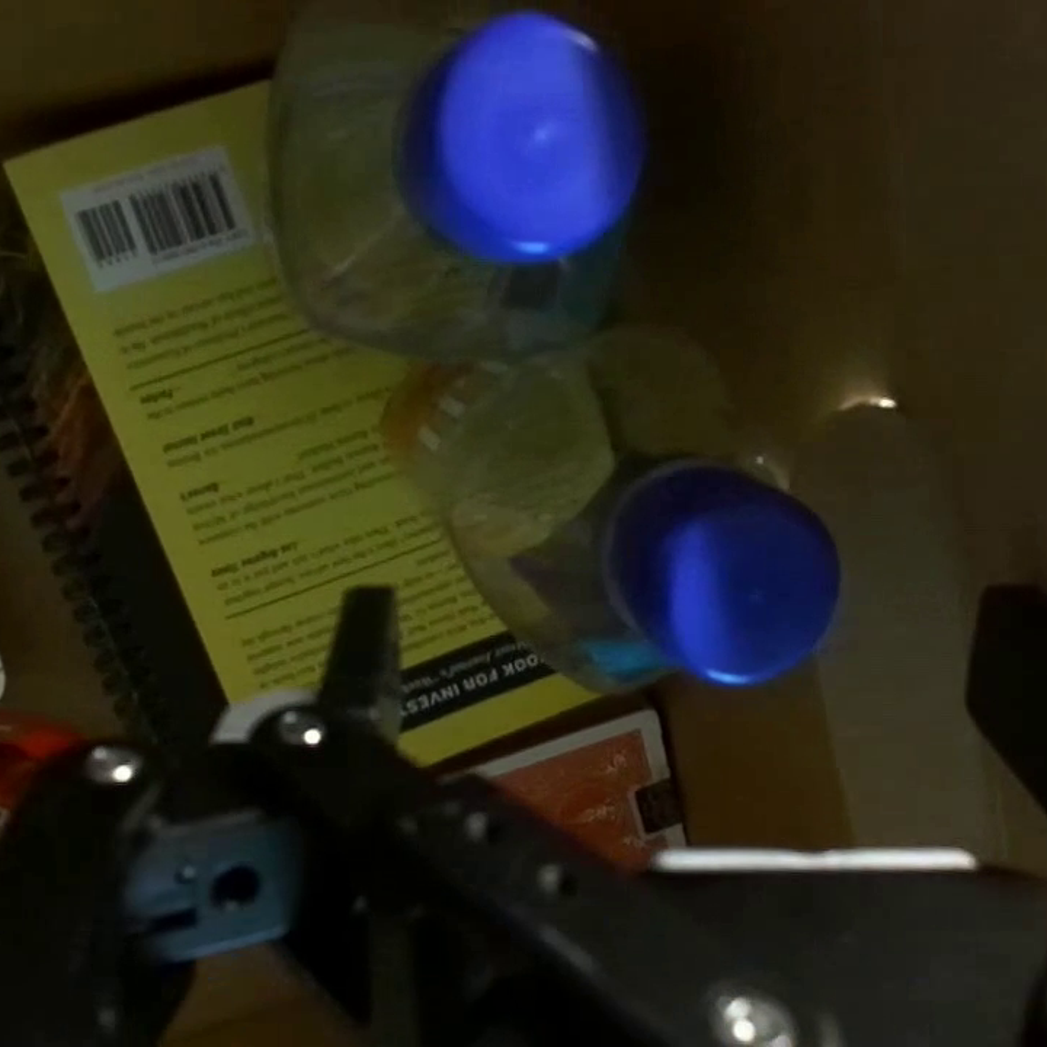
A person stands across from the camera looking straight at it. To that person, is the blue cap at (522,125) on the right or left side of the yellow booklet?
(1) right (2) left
2
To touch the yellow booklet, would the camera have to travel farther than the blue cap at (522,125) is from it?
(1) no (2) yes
2
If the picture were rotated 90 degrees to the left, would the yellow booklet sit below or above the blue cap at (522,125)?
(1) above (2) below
2
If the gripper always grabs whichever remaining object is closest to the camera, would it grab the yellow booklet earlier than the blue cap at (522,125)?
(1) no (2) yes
1
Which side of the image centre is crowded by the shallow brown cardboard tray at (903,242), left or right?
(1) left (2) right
2
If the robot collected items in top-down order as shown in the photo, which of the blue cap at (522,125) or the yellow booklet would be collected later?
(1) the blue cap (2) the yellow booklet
2
